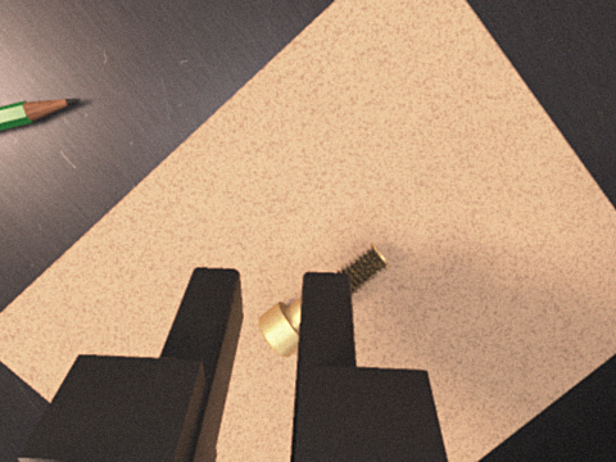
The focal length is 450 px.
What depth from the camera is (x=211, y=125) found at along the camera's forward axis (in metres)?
0.160

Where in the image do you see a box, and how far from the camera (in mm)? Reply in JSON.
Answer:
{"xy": [338, 180], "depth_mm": 167}

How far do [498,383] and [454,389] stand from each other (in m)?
0.019

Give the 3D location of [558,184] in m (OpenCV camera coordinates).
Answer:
(0.097, -0.018, 0.173)

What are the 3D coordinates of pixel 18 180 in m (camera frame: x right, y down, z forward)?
(-0.147, -0.026, 0.227)

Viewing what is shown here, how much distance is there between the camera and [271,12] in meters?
0.219

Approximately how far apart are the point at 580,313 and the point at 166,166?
175 millimetres

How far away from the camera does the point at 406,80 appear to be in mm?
161

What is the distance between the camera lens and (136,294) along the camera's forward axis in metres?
0.171

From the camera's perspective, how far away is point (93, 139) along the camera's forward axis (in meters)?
0.225

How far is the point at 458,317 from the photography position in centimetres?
18.2

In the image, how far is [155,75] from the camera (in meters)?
0.221

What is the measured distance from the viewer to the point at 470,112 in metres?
0.165

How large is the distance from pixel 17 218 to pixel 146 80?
0.324 feet

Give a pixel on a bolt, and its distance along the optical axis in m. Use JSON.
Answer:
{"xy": [286, 320], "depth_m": 0.160}

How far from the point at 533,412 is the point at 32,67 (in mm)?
281
